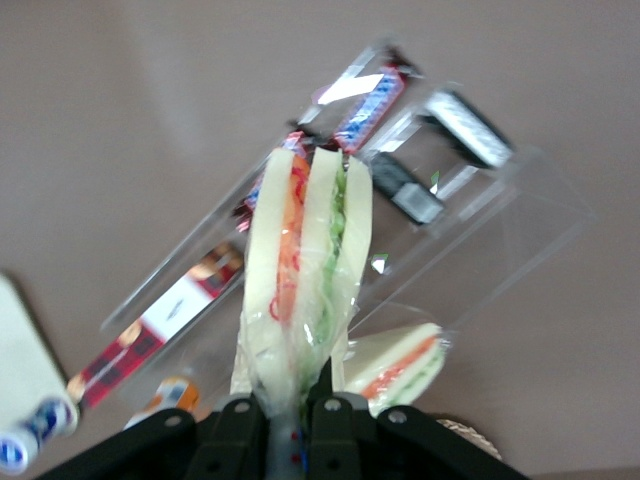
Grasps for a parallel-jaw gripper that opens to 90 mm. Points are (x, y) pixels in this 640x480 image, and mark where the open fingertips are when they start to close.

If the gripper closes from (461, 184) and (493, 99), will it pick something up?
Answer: Yes

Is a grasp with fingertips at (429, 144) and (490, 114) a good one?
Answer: Yes

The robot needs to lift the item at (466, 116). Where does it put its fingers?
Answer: [[438, 153], [482, 106]]

